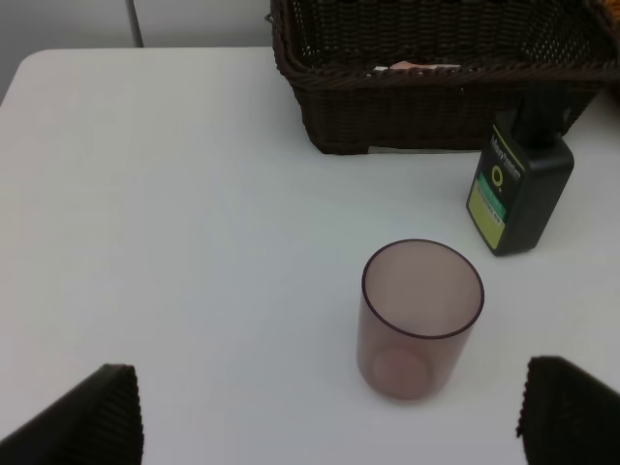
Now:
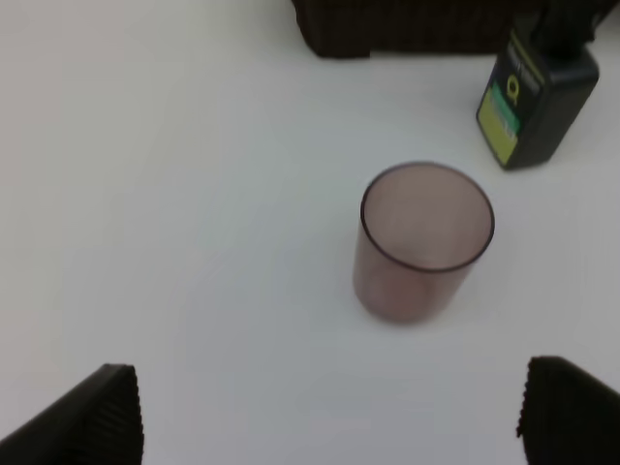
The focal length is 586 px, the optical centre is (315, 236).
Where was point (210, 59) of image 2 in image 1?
[221, 156]
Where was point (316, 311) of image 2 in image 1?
[319, 385]
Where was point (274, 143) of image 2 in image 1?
[279, 229]
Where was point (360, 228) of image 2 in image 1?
[362, 299]
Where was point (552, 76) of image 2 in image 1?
[531, 164]
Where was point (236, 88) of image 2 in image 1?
[245, 181]
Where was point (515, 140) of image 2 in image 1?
[503, 225]
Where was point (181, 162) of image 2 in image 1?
[192, 246]
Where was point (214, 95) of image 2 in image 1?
[224, 187]
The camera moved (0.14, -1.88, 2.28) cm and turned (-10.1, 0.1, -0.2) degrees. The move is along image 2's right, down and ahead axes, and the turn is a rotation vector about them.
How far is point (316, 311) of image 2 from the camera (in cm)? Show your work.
In image 1: (319, 385)
Lens distortion: small
Corrected for the turn = (319, 385) rotated by (10.1, -0.1, 0.2) degrees = (318, 279)
Shift in y = 279 - 311 = -32 px
Pixels from centre = 279 - 236 = 43 px
Depth = (focal length * move down - pixels from centre * move ahead) / shift = (586 * (-1.88) - 43 * 2.28) / (-32) = (-1101.68 - 98.04) / (-32) = -1199.72 / (-32) = 37.5 cm
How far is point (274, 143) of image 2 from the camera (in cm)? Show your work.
In image 1: (279, 229)
Lens distortion: small
Corrected for the turn = (279, 229) rotated by (10.1, -0.1, 0.2) degrees = (278, 124)
Shift in y = 124 - 143 = -19 px
Pixels from centre = 124 - 236 = -112 px
Depth = (focal length * move down - pixels from centre * move ahead) / shift = (586 * (-1.88) - (-112) * 2.28) / (-19) = (-1101.68 - (-255.36)) / (-19) = -846.32 / (-19) = 44.5 cm
